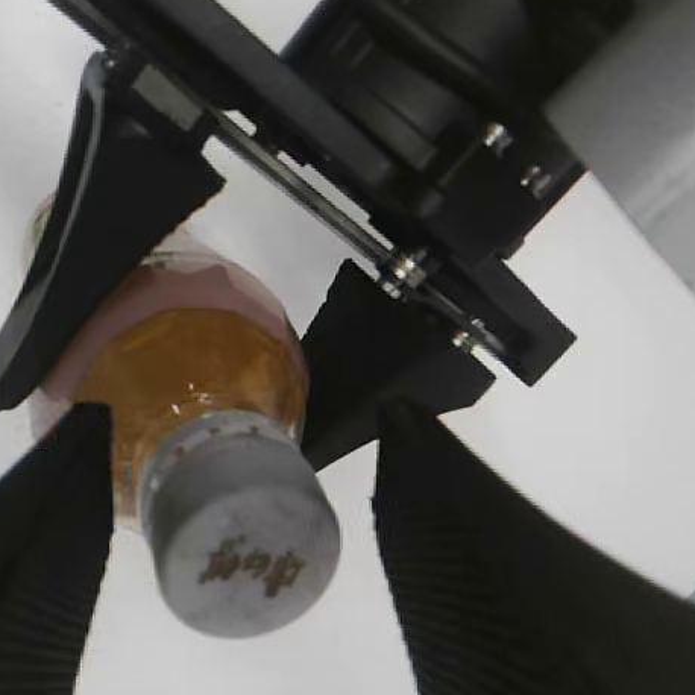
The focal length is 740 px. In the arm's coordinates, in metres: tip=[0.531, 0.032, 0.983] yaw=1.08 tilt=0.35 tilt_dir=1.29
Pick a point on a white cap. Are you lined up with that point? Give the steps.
White cap: pixel (242, 550)
Where the gripper would land: (249, 458)
Offset right in the picture ~ -0.005 m
Offset up in the picture ~ -0.010 m
Picture right, in the arm's axes = (cos(yaw), sin(yaw)) = (cos(1.08), sin(1.08)) = (0.471, 0.882)
Picture up, in the arm's axes = (-sin(yaw), cos(yaw)) = (-0.882, 0.471)
Move = offset right * picture right + offset up * picture up = -0.005 * (0.471, 0.882) + (-0.010) * (-0.882, 0.471) = (0.006, -0.009) m
Goal = tip + move = (0.531, 0.032) + (0.006, -0.009) = (0.537, 0.023) m
Length of the move = sqrt(0.006**2 + (-0.009)**2) = 0.011 m
Lined up (within 0.02 m)? 0.011 < 0.02, so yes
